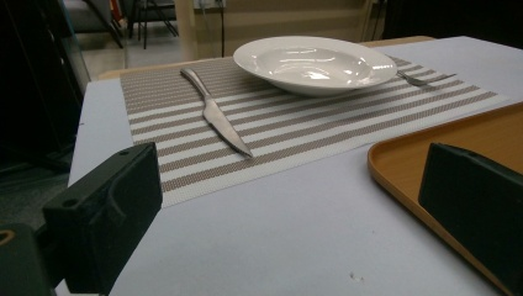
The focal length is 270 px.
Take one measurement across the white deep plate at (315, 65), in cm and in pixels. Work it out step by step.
Real span ≈ 19.9 cm
Opposite edges: (234, 61), (395, 71)
Span in pixels = √((395 - 234)² + (71 - 61)²) = 161 px
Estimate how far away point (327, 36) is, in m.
1.866
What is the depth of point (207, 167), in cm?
22.2
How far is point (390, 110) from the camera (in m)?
0.316
